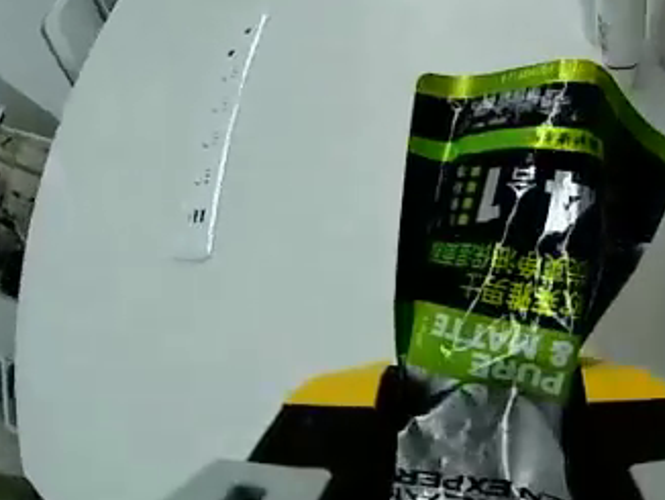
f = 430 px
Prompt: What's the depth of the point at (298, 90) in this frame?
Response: roughly 39.3 cm

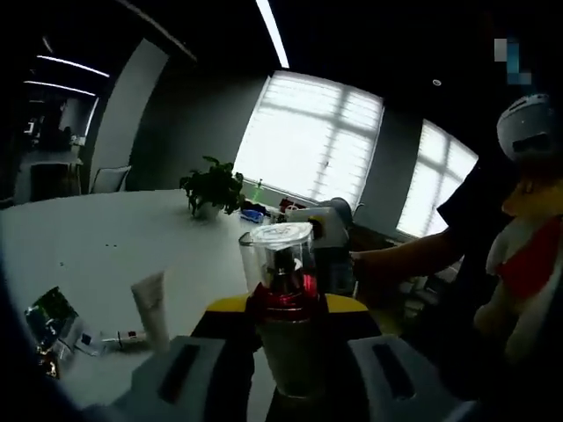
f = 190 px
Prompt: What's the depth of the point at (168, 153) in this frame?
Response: roughly 260.4 cm

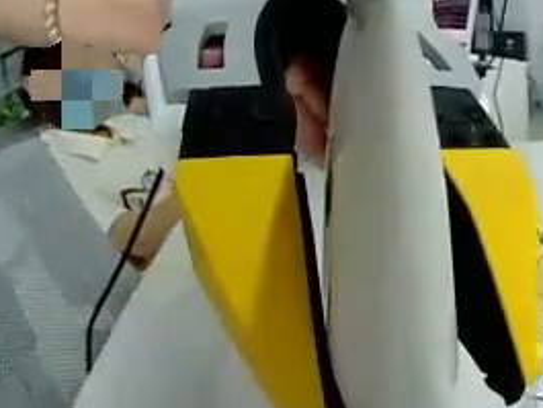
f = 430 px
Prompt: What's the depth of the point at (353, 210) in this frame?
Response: roughly 6.6 cm

